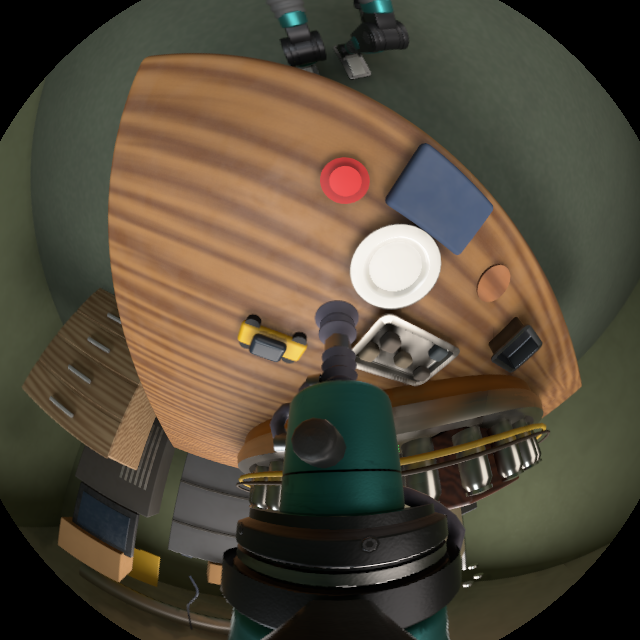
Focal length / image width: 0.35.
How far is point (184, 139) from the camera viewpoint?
183 mm

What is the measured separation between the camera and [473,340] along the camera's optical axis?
1.342 feet

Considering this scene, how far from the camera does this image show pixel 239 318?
1.264ft

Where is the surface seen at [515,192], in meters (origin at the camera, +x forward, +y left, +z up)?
(0.707, -1.048, 0.683)

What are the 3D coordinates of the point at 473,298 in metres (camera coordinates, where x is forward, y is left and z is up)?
(0.338, -0.283, 0.040)

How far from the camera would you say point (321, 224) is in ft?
0.898

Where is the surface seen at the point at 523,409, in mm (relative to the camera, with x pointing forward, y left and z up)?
(415, -600, -264)

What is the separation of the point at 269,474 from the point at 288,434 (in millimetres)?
608

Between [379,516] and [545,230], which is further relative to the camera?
[545,230]

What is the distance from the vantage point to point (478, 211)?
22.0 cm

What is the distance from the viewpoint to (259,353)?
0.387 m

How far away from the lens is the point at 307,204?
0.256 meters

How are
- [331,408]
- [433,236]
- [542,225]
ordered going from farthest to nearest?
[542,225]
[433,236]
[331,408]

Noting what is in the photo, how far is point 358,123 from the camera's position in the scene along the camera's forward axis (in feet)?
0.602

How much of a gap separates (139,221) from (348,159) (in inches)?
13.22

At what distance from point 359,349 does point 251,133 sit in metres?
0.382

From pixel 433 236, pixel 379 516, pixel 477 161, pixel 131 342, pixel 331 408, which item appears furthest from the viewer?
pixel 477 161

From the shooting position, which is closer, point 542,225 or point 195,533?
point 542,225

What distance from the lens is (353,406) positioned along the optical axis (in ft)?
0.205

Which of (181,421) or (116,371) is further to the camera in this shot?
(116,371)

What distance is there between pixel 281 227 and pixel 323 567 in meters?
0.311

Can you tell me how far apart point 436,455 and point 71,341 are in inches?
77.41

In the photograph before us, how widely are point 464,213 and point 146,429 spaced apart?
1.995 m
